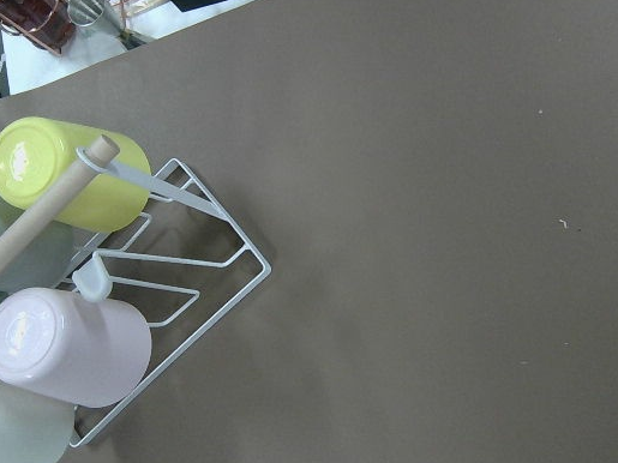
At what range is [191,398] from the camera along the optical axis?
45.5cm

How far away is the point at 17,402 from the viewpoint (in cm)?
35.5

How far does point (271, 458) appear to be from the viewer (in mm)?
429

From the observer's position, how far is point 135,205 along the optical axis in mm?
400

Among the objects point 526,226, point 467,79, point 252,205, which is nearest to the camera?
point 526,226

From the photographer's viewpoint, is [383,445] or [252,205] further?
[252,205]

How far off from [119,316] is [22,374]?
0.227ft

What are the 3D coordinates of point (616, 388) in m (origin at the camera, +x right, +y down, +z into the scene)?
(0.210, 0.107, 0.373)

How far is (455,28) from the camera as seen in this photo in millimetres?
444

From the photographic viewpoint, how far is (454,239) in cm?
41.8

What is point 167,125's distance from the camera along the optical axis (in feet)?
1.645

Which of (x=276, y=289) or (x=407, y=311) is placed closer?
(x=407, y=311)

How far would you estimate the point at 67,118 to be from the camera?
530 mm

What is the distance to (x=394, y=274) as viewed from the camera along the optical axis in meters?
0.426

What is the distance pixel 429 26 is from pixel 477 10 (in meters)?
0.039

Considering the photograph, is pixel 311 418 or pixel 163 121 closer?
pixel 311 418

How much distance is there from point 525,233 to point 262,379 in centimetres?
23.0

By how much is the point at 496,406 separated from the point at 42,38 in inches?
23.51

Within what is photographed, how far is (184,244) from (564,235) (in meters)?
0.301

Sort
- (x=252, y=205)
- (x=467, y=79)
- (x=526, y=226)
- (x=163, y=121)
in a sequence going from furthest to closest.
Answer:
(x=163, y=121) → (x=252, y=205) → (x=467, y=79) → (x=526, y=226)

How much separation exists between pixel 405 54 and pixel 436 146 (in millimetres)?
82

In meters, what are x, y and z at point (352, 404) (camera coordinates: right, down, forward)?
(0.033, 0.132, 0.420)

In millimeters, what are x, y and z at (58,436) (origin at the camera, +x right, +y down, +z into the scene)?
(-169, 138, 377)
